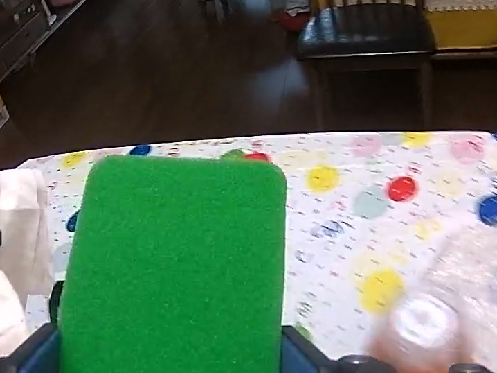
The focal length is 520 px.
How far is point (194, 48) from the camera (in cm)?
269.3
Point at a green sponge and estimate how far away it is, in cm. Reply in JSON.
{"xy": [174, 318], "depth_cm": 13.8}
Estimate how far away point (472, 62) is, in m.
1.743
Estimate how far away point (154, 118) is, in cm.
225.9
